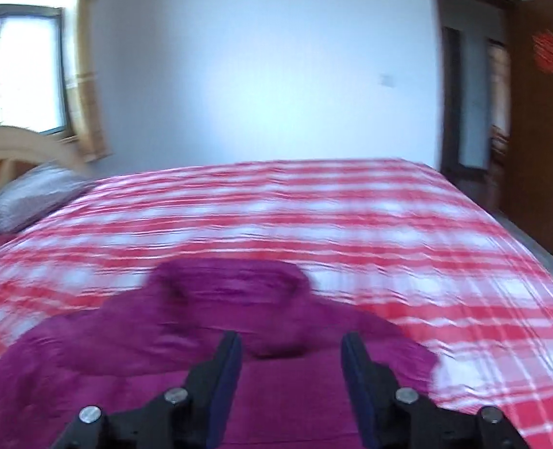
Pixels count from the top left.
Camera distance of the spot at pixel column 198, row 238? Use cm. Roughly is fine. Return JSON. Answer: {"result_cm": 62}
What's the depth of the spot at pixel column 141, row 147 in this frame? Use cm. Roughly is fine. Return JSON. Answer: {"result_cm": 231}
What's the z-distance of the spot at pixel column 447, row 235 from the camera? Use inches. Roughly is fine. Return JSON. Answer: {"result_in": 21}
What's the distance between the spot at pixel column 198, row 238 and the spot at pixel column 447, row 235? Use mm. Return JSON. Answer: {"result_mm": 521}
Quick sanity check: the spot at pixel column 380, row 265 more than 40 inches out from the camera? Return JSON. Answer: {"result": false}
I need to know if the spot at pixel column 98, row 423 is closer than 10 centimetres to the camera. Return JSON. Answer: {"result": true}
